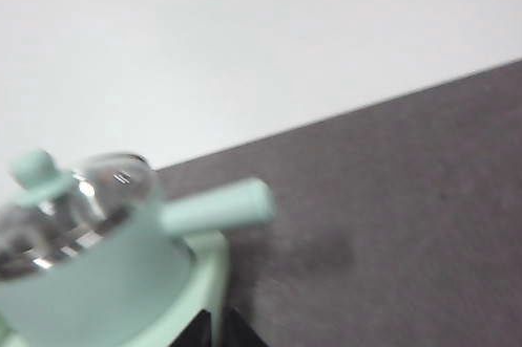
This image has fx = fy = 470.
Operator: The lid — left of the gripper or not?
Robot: Yes
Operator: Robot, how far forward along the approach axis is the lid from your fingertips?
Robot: Approx. 23.4 centimetres
